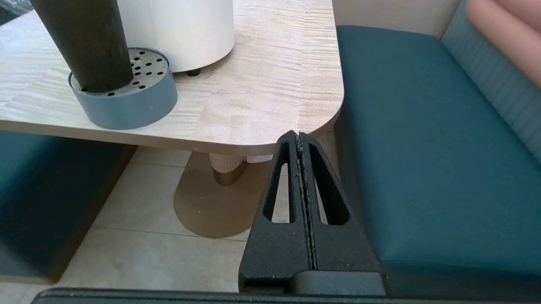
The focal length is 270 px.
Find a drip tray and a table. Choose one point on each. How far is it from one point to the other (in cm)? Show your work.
Drip tray: pixel (127, 101), depth ~ 31.3 cm
Table: pixel (262, 93), depth ~ 39.8 cm
Offset across the image ~ 15.6 cm
Depth offset = 39.8 - 31.3 = 8.5 cm
Straight-line distance = sqrt(offset across the image**2 + depth offset**2) = sqrt(15.6**2 + 8.5**2) = 17.8 cm
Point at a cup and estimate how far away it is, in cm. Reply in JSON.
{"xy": [85, 42], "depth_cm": 27.1}
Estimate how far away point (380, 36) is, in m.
1.205
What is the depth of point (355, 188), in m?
0.750
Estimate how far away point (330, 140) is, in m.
1.286
